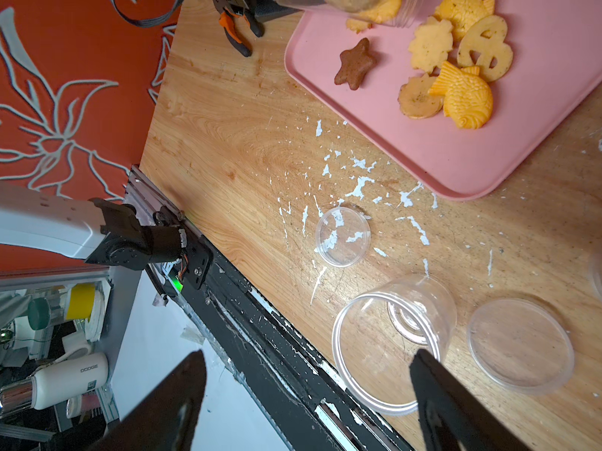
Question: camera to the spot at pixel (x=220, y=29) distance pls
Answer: About 0.463 metres from the camera.

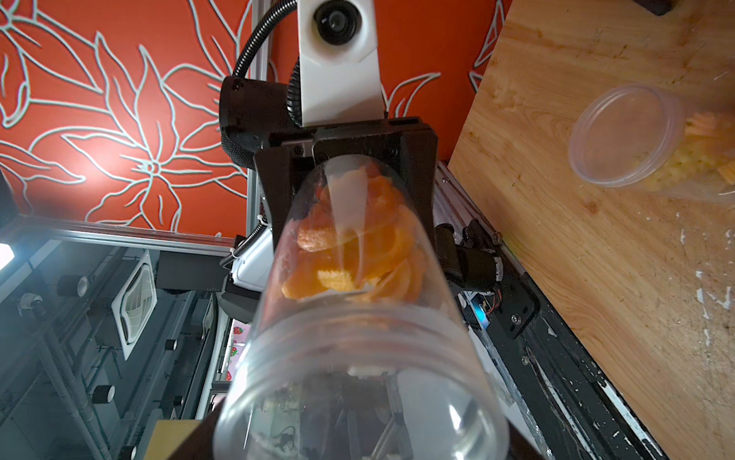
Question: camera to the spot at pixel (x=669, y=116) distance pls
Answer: About 0.197 metres from the camera.

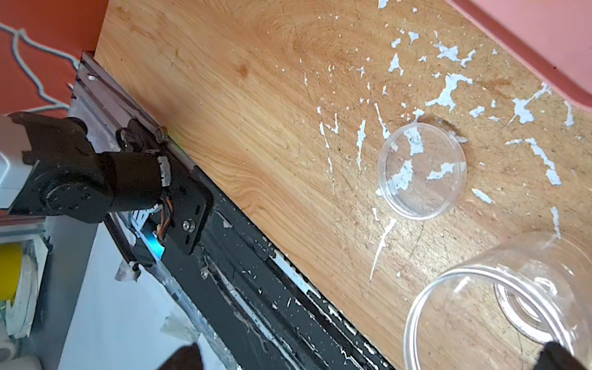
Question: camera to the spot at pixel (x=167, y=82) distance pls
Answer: About 0.532 metres from the camera.

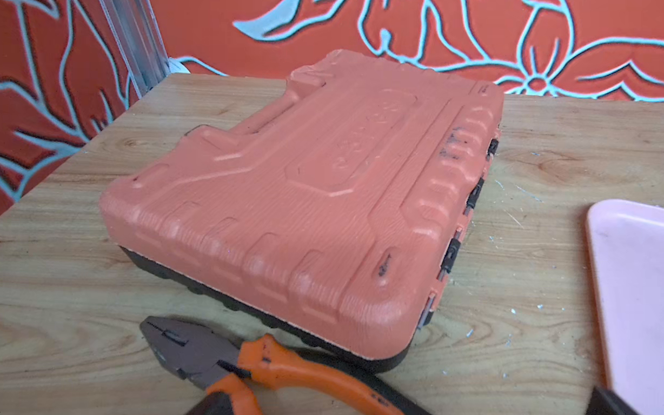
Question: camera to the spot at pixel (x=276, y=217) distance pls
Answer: About 0.208 metres from the camera.

